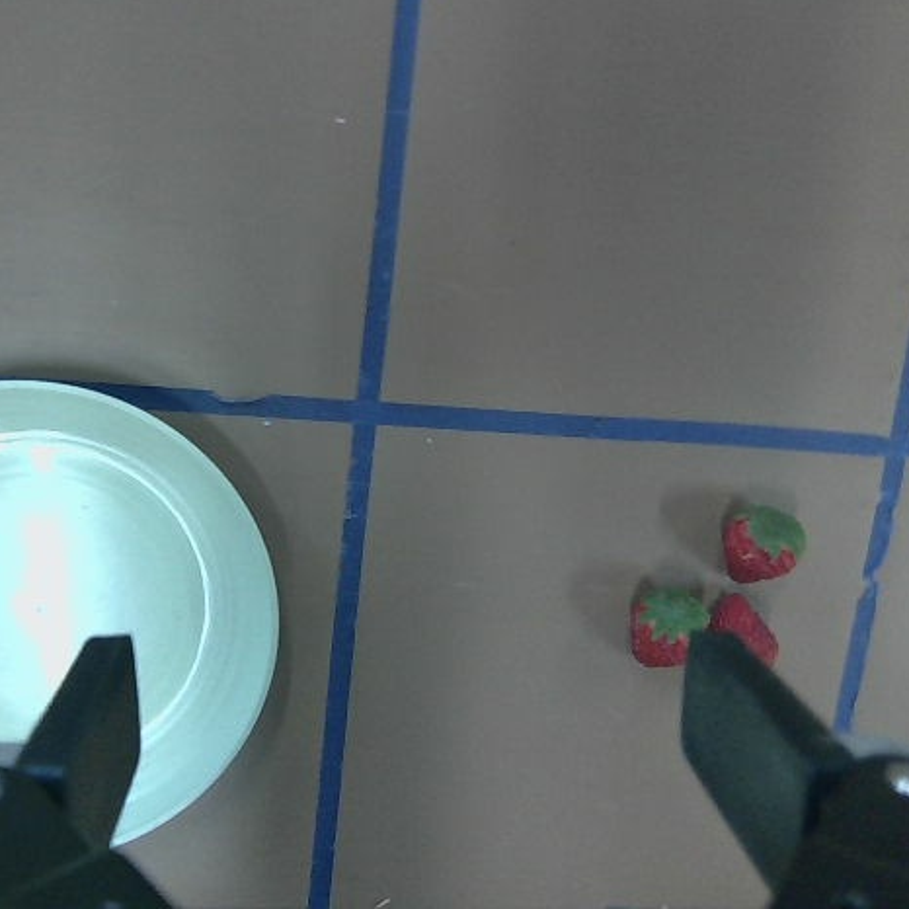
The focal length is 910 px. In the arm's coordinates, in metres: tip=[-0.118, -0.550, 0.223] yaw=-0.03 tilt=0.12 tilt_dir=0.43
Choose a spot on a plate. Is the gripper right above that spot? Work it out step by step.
Plate: pixel (0, 523)
Where the gripper would land: (323, 450)
Error right in the picture ≈ -0.130 m
Error up in the picture ≈ -0.025 m
Picture right, in the arm's axes = (cos(yaw), sin(yaw)) = (cos(-0.03), sin(-0.03)) = (1.000, -0.030)
Picture up, in the arm's axes = (-sin(yaw), cos(yaw)) = (0.030, 1.000)
Move = error right × picture right + error up × picture up = -0.130 × (1.000, -0.030) + (-0.025) × (0.030, 1.000) = (-0.131, -0.021) m
New position = tip + move = (-0.118, -0.550) + (-0.131, -0.021) = (-0.249, -0.571) m
Length of the move = √((-0.131)² + (-0.021)²) = 0.133 m
Lined up (within 0.02 m)? 0.133 ≥ 0.02, so no
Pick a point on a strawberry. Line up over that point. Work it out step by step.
Strawberry: pixel (668, 615)
Where the gripper would land: (323, 450)
Error right in the picture ≈ 0.143 m
Error up in the picture ≈ -0.071 m
Picture right, in the arm's axes = (cos(yaw), sin(yaw)) = (cos(-0.03), sin(-0.03)) = (1.000, -0.030)
Picture up, in the arm's axes = (-sin(yaw), cos(yaw)) = (0.030, 1.000)
Move = error right × picture right + error up × picture up = 0.143 × (1.000, -0.030) + (-0.071) × (0.030, 1.000) = (0.141, -0.075) m
New position = tip + move = (-0.118, -0.550) + (0.141, -0.075) = (0.023, -0.625) m
Length of the move = √(0.141² + (-0.075)²) = 0.160 m
Lined up before moving (within 0.02 m)? 0.160 ≥ 0.02, so no
